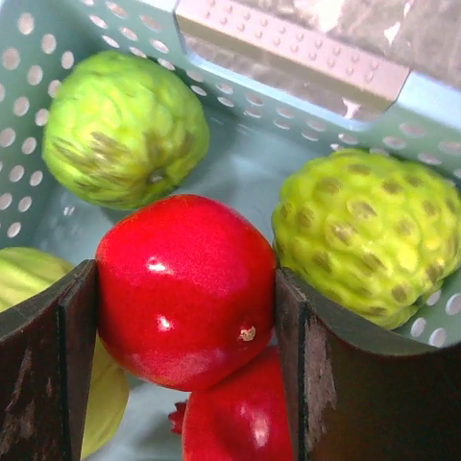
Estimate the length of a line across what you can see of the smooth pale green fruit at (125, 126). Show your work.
True span: about 7.2 cm
Edge pixels: (69, 190), (173, 74)
Span in the image = sqrt((173 - 69)^2 + (190 - 74)^2) = 156 px
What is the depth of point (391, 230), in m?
0.14
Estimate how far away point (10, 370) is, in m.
0.07
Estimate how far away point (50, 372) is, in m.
0.09
